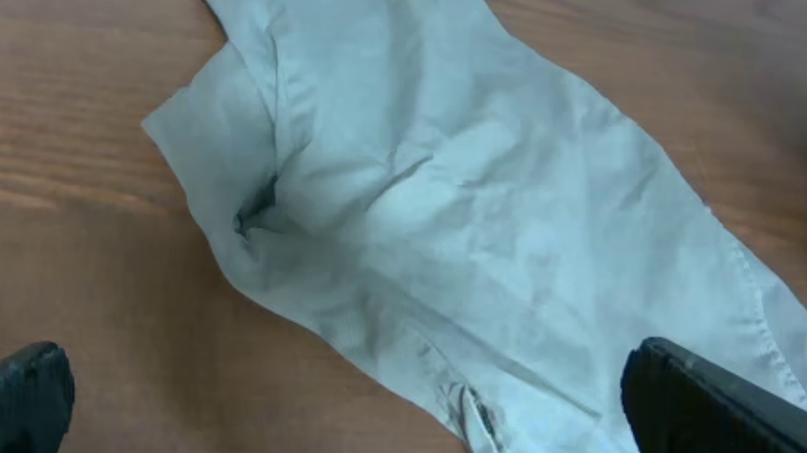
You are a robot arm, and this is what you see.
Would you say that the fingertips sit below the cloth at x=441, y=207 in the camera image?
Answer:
yes
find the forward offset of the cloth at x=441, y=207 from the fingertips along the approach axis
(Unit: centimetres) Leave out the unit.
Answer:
25
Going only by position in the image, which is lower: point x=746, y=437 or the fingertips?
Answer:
point x=746, y=437
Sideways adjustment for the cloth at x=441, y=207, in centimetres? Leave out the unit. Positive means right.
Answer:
6
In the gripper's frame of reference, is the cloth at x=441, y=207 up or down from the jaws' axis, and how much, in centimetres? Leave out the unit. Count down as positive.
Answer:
12
